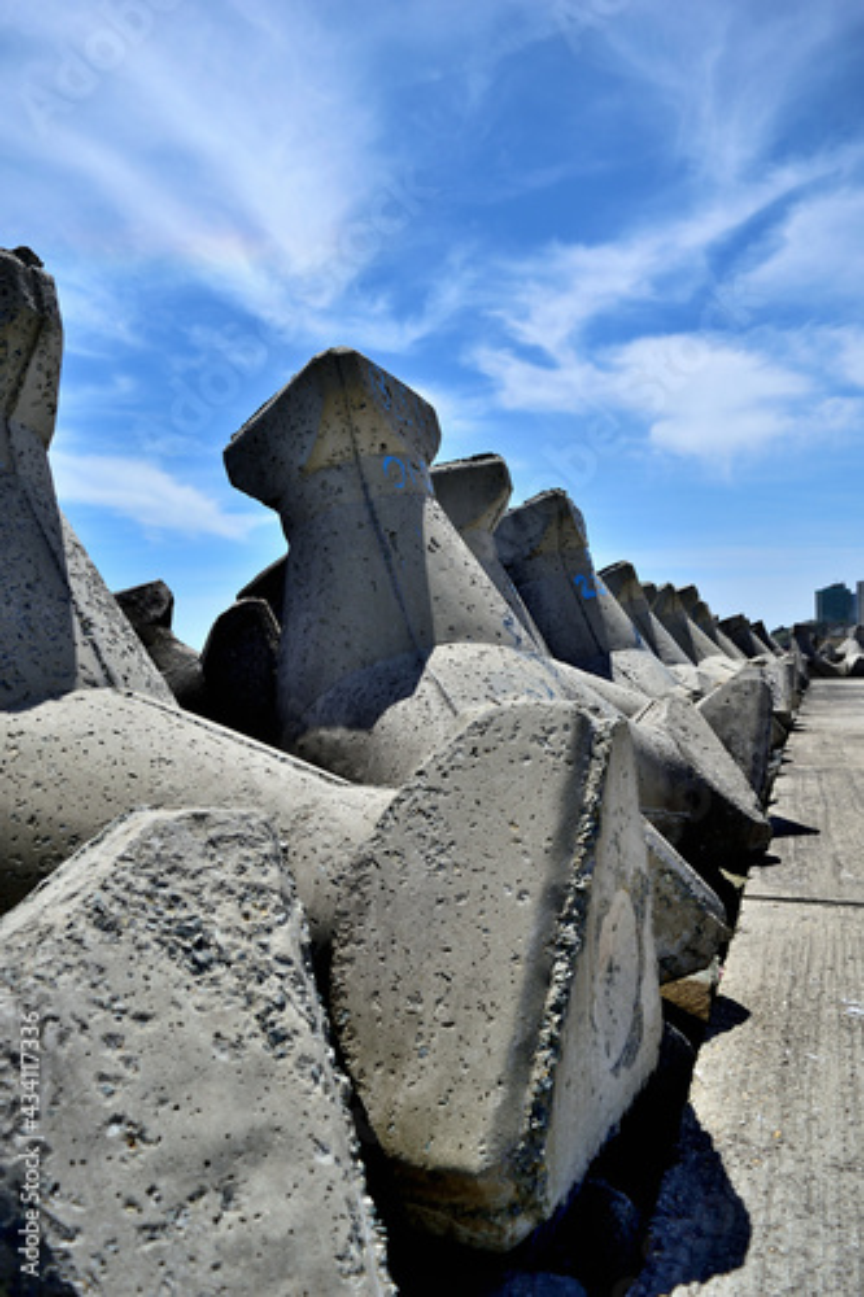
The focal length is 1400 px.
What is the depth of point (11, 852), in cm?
284.4
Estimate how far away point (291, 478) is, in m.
4.26
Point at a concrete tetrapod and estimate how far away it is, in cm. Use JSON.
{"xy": [413, 600], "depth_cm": 406.4}
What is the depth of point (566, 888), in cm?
244.6
